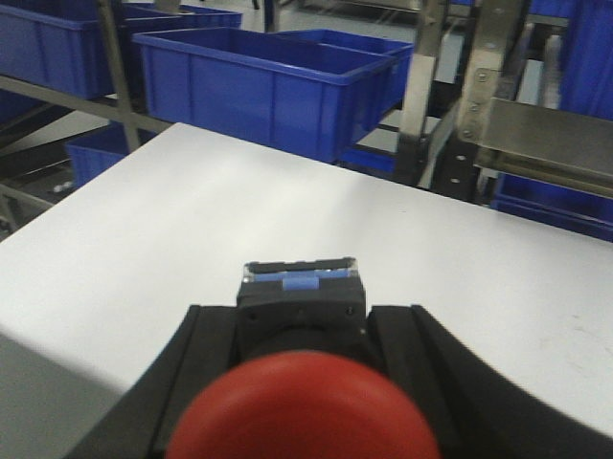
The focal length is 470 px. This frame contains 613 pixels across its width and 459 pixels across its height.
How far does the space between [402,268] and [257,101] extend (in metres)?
0.465

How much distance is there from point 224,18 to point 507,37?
1132mm

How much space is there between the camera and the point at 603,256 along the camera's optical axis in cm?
65.4

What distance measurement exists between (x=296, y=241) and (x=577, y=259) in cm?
38.3

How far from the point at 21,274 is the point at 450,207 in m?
0.604

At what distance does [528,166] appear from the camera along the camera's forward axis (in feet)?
2.208

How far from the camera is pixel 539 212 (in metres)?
1.206

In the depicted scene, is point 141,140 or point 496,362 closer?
point 496,362

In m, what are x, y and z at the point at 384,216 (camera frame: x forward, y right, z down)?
(0.710, 0.119, 0.004)

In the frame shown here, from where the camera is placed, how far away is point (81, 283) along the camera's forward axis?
598 millimetres

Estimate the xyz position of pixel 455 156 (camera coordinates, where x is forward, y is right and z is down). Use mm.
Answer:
(839, 265, -102)

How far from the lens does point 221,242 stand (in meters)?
0.658

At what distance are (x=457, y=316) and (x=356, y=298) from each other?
497 mm

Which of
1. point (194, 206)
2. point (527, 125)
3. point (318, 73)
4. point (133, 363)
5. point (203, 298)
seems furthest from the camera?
point (318, 73)

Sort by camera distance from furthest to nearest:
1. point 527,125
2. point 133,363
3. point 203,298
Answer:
point 527,125 → point 203,298 → point 133,363

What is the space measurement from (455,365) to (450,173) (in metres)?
0.813

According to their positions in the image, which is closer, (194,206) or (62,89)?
(194,206)

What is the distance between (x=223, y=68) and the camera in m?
0.915

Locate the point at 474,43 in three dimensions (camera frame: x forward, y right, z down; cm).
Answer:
(70.9, 25.1, -25.5)

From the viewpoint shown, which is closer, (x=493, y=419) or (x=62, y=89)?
(x=493, y=419)

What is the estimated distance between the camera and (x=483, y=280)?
613 mm

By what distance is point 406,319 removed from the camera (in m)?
0.115

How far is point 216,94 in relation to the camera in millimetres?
949
